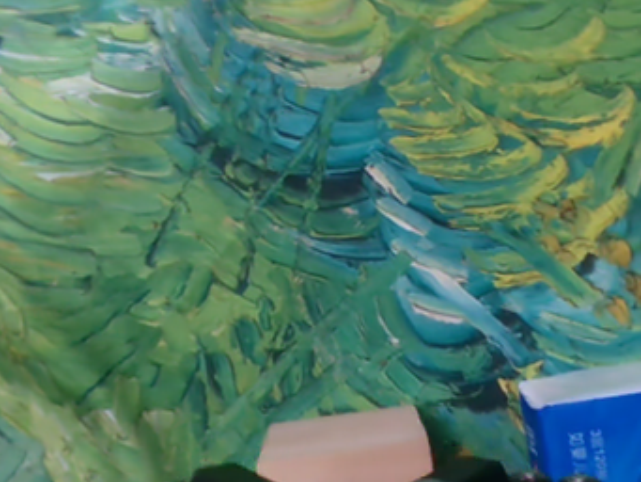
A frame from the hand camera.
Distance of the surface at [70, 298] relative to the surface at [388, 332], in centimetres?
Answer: 13.0
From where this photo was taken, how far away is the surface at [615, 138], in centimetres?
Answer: 35.1
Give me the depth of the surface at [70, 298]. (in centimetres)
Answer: 34.9
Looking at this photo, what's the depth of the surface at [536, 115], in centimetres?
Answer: 35.0
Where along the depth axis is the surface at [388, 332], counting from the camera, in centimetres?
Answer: 35.2
